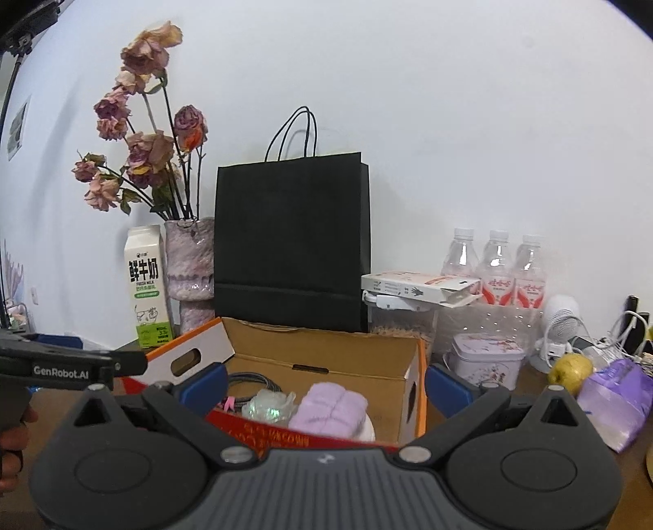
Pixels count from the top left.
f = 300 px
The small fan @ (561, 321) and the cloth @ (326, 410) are 0.410 m apart.
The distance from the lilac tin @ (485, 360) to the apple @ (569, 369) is 0.132 m.
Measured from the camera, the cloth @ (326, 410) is 0.258 m away.
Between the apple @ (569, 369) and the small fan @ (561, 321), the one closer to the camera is the apple.
